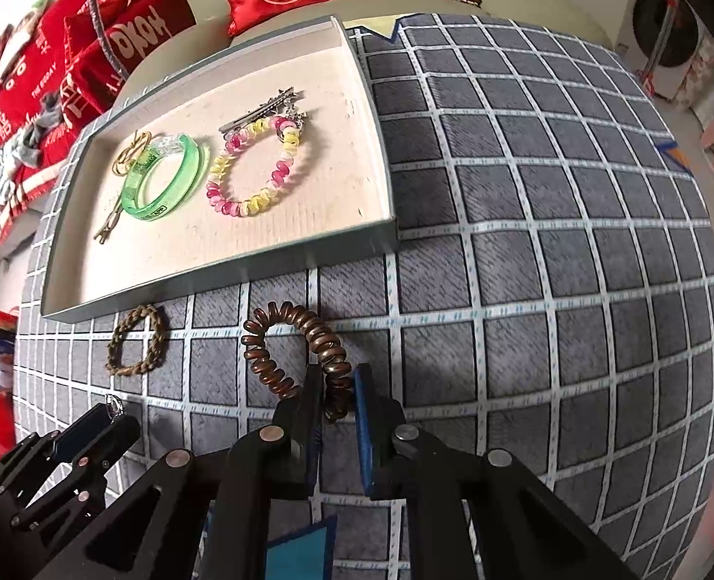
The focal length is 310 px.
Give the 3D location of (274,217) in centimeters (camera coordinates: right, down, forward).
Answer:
(-4.6, -4.0, 16.4)

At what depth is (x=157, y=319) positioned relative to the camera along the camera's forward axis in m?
0.160

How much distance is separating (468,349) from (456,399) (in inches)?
0.93

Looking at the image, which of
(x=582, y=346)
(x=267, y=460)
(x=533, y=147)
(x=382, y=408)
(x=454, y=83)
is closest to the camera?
(x=267, y=460)

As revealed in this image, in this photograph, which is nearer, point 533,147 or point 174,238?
point 533,147

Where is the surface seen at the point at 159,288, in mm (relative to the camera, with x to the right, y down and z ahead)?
(-107, -2, 143)

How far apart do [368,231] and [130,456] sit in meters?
0.212

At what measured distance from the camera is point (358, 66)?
0.487 feet

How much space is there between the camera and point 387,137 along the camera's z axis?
6.65 inches

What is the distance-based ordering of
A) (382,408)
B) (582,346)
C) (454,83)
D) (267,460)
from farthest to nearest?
(454,83)
(582,346)
(382,408)
(267,460)

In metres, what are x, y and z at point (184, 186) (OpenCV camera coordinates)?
(-0.117, -0.072, 0.178)

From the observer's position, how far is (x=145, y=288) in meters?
0.138

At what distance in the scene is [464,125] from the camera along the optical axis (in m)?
0.163

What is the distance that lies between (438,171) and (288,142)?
0.087 m

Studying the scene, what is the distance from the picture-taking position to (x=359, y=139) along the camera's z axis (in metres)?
0.170

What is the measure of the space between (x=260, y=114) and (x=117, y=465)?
0.276 metres

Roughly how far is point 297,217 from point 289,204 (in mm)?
11

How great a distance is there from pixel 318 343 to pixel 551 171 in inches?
6.42

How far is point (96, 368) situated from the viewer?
168 millimetres

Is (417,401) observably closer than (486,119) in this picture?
Yes

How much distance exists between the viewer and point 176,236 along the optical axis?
17.5 cm

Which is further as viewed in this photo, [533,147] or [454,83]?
[454,83]

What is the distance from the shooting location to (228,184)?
6.96 inches
